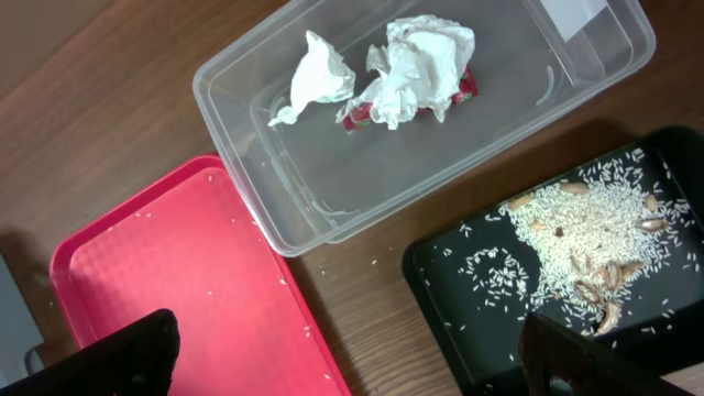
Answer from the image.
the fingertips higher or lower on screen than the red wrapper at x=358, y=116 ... lower
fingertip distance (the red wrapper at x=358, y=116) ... 0.285 meters
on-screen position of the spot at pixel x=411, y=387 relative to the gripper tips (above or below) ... below
